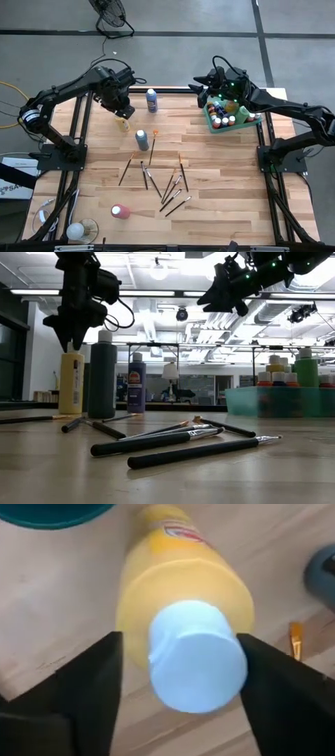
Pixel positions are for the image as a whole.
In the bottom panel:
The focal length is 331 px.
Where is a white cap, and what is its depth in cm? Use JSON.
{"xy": [198, 658], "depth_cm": 8.7}
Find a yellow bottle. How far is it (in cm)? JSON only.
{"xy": [178, 573], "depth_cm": 10.8}
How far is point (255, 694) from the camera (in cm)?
8.6
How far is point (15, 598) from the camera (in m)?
0.253
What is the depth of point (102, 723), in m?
0.076
